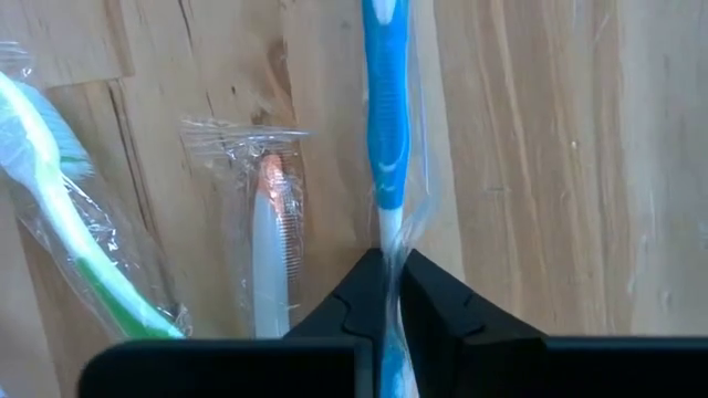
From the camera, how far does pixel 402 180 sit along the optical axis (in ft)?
0.302

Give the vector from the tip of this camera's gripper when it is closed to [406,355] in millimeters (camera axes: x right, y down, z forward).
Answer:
(2, 25, -10)

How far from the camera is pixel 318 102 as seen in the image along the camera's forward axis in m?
0.094

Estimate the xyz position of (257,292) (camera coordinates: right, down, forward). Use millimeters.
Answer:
(-29, 26, 99)

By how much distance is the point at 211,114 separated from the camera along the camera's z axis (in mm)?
94

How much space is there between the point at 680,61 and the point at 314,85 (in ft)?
0.324

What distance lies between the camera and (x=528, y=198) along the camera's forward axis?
0.325 feet

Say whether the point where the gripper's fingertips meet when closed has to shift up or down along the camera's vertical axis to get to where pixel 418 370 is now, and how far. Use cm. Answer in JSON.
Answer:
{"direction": "down", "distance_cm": 2.0}

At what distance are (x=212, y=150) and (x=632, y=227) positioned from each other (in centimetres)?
11.8

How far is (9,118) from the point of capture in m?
0.088

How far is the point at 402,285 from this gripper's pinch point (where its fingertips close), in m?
0.018

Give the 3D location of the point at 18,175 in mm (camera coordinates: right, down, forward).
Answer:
(-87, -6, 90)

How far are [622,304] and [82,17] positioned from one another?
16.7 cm

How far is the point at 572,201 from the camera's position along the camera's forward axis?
10.0cm

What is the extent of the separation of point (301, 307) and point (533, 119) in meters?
0.082

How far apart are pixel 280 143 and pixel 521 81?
6.6 cm

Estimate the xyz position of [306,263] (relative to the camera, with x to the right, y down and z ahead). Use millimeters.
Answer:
(-15, 18, 99)

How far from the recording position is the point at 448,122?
0.096 meters

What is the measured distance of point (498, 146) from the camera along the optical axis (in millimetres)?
97

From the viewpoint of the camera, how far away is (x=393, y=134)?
0.293 feet

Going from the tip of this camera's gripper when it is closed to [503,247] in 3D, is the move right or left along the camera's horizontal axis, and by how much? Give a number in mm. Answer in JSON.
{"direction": "right", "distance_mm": 29}

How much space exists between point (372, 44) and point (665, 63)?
0.262 feet
